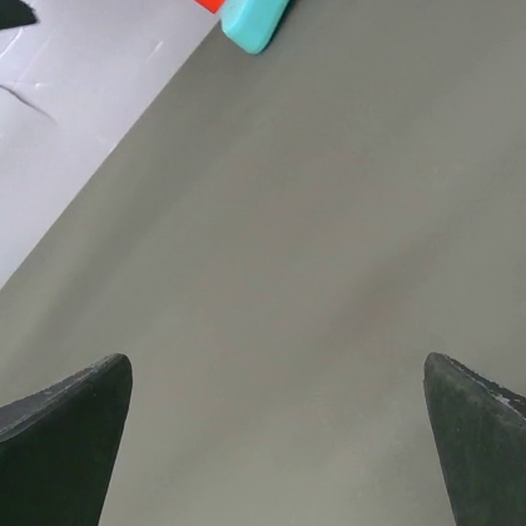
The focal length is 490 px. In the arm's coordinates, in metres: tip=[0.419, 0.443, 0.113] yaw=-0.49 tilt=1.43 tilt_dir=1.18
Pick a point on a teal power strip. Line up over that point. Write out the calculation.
Teal power strip: pixel (248, 15)
Going straight down, the gripper lands at: (395, 429)
Error right in the image ≈ -0.066 m
Error up in the image ≈ 0.316 m
Image right, in the arm's axes = (cos(yaw), sin(yaw)) = (cos(-0.49), sin(-0.49)) = (0.882, -0.471)
Image up, in the arm's axes = (-sin(yaw), cos(yaw)) = (0.471, 0.882)
Move = error right · image right + error up · image up = -0.066 · (0.882, -0.471) + 0.316 · (0.471, 0.882) = (0.091, 0.310) m
New position = tip + move = (0.419, 0.443) + (0.091, 0.310) = (0.510, 0.753) m
Length of the move = √(0.091² + 0.310²) = 0.323 m
Lined up to begin with (within 0.02 m)? 0.323 ≥ 0.02, so no
